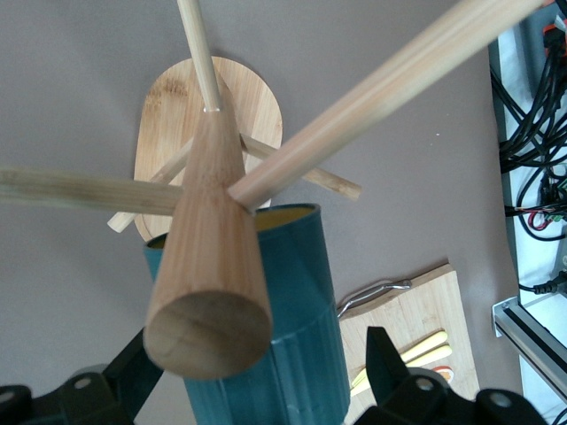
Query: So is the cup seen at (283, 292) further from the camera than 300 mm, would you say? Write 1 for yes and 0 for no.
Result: 0
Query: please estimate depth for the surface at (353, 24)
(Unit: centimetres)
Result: The surface at (353, 24) sits about 30.8 cm away.
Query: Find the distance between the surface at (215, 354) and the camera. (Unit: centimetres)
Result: 6.7 cm, roughly.
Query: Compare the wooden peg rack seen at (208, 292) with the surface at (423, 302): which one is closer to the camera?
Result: The closer one is the wooden peg rack seen at (208, 292).
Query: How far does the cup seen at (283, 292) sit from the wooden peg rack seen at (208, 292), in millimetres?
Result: Somewhere around 57 mm.
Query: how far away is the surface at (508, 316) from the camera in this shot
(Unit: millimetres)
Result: Its depth is about 511 mm.
